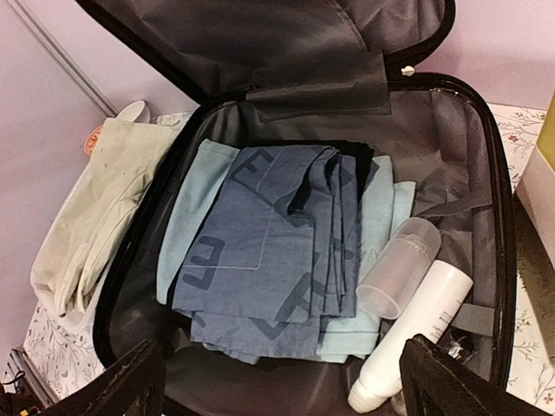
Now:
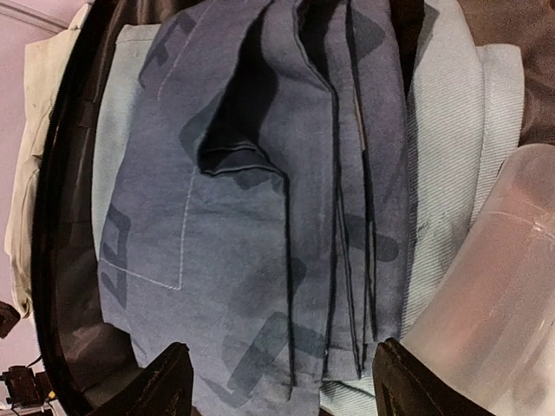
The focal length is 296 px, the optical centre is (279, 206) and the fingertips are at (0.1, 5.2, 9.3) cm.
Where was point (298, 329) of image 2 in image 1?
[315, 281]
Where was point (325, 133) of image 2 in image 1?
[329, 209]
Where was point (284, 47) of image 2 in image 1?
[319, 178]
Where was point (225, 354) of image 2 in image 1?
[279, 296]
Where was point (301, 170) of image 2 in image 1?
[319, 221]
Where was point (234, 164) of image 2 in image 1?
[297, 214]
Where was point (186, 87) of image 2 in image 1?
[275, 185]
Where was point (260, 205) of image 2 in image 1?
[303, 232]
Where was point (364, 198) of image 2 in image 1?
[341, 233]
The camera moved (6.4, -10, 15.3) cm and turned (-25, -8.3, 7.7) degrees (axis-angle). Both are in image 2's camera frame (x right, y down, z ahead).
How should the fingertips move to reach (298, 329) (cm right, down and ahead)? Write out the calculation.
Match in image 1: (315, 281)
Lens distortion: small
Corrected for the turn = (315, 281) rotated by (25, 8.3, -7.7) degrees = (361, 141)
Shift in y = 141 - 329 = -188 px
Pixels from centre = 141 - 206 = -65 px
Depth = (focal length * move down - pixels from centre * move ahead) / shift = (296 * (-10) - (-65) * 15.3) / (-188) = (-2960 - (-994.5)) / (-188) = -1965.5 / (-188) = 10.5 cm
Right of the camera: about 0.7 cm
Down from the camera: about 4.6 cm
From the fingertips = (right, down, depth) - fingertips = (0.7, 4.6, 10.5) - (0.1, 5.2, 9.3) = (0.6, -0.6, 1.2) cm
Between the fingers? maybe
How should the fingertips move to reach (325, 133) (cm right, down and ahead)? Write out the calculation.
Match in image 1: (329, 209)
Lens distortion: small
Corrected for the turn = (329, 209) rotated by (25, 8.3, -7.7) degrees = (373, 58)
Shift in y = 58 - 133 = -75 px
Pixels from centre = 58 - 206 = -148 px
Depth = (focal length * move down - pixels from centre * move ahead) / shift = (296 * (-10) - (-148) * 15.3) / (-75) = (-2960 - (-2264.4)) / (-75) = -695.6 / (-75) = 9.3 cm
Right of the camera = (x - centre x) * depth / focal length = (325 - 279) * 9.3 / 296 = 1.4 cm
Down from the camera = (y - centre y) * depth / focal length = (133 - 206) * 9.3 / 296 = -2.3 cm
From the fingertips = (right, down, depth) - fingertips = (1.4, -2.3, 9.3) - (0.1, 5.2, 9.3) = (1.3, -7.5, 0.0) cm
Between the fingers? no
